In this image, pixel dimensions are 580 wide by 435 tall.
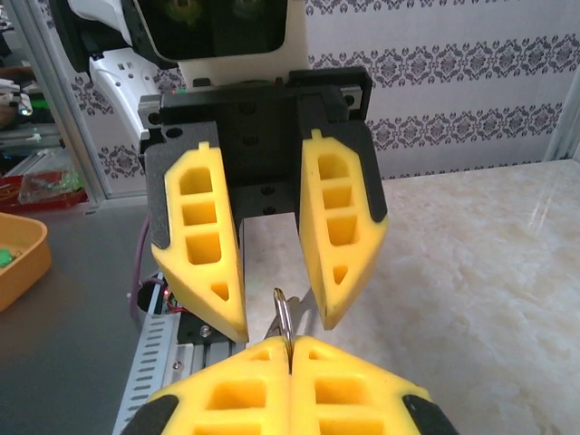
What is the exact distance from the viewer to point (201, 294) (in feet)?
0.35

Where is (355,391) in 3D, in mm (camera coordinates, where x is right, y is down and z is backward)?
(13, 34, -72)

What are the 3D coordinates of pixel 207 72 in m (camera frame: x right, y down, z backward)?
(-0.035, -0.064, -0.152)

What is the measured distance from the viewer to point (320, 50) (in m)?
0.64

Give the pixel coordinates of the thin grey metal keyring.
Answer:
(284, 313)

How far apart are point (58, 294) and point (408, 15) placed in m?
0.73

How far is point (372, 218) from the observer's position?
12.0 centimetres

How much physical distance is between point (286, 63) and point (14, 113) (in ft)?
3.83

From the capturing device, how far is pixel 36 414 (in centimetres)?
36.1

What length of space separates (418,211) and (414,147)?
210mm

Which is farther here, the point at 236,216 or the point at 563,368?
the point at 563,368

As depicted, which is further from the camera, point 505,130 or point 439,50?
point 505,130

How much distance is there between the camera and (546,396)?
13.59 inches

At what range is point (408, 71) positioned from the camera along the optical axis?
2.244 ft

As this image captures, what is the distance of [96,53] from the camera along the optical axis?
16.13 inches

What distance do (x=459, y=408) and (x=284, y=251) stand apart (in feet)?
1.01

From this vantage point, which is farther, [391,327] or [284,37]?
[391,327]

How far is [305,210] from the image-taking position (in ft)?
0.45
